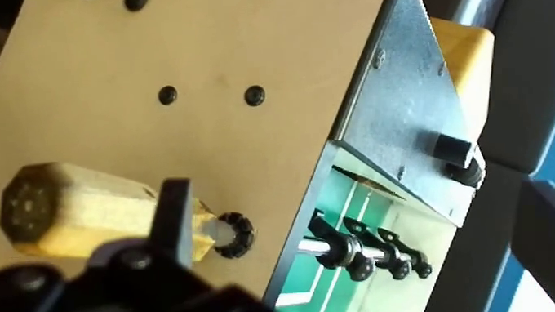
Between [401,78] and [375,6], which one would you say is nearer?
[375,6]

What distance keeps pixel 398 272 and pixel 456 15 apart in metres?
1.690

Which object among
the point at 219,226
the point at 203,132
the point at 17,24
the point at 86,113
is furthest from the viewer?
the point at 17,24

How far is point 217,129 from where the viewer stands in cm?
39.2

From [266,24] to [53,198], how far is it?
0.217 meters

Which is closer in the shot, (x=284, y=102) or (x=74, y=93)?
(x=284, y=102)

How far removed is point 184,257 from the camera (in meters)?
0.133

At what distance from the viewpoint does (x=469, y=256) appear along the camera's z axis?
272.7 cm

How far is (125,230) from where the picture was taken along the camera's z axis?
0.252 meters

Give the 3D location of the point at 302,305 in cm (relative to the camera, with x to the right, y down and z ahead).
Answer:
(3.1, 19.4, 79.3)

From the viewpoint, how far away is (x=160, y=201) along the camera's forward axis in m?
0.141

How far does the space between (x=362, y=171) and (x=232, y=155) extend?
142 mm

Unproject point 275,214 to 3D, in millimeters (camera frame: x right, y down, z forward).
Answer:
(-2, 35, 366)

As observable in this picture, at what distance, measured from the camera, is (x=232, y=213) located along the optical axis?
14.79 inches

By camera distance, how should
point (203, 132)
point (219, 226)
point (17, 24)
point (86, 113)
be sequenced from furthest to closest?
point (17, 24)
point (86, 113)
point (203, 132)
point (219, 226)

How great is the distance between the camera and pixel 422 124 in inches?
21.32

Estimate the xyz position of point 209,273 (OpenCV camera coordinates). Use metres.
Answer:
(-0.043, 0.073, 0.375)

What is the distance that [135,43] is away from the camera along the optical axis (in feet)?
1.407

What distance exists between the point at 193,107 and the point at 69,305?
0.984ft

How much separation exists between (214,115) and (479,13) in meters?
2.273

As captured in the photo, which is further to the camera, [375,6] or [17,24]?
[17,24]

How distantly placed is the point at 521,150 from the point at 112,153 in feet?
8.253

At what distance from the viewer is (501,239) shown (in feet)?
8.767
